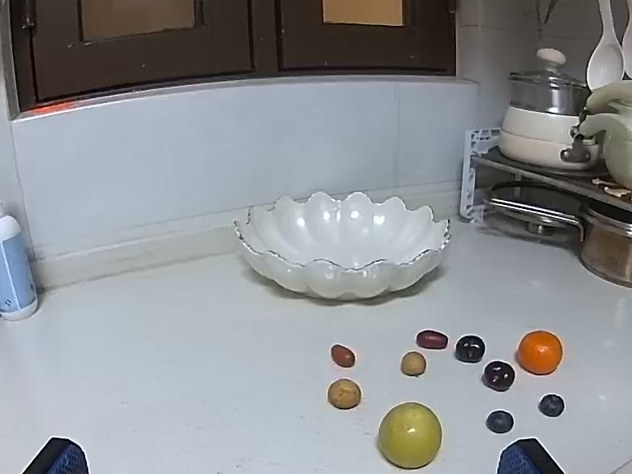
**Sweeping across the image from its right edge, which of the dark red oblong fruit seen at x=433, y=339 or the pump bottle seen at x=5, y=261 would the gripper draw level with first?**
The dark red oblong fruit

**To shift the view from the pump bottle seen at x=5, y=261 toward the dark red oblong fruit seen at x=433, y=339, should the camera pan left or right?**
Right

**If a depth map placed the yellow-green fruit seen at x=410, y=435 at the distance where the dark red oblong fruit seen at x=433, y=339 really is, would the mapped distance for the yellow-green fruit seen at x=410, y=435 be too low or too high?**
Too high

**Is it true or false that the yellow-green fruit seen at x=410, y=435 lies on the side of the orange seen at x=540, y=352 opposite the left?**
False

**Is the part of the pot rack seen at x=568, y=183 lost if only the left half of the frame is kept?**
Yes

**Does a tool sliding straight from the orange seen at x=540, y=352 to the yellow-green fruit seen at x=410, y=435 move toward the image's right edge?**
No

